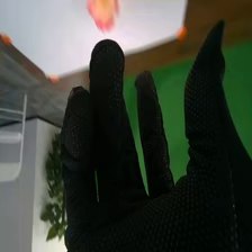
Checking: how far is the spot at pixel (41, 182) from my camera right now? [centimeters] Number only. 251.1
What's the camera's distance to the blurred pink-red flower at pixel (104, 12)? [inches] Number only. 6.9
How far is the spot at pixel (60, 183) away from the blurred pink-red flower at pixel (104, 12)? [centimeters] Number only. 307.6
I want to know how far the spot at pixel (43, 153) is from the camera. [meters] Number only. 2.563
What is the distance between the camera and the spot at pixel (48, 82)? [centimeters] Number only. 31.6
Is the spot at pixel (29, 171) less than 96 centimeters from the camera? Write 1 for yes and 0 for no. 0
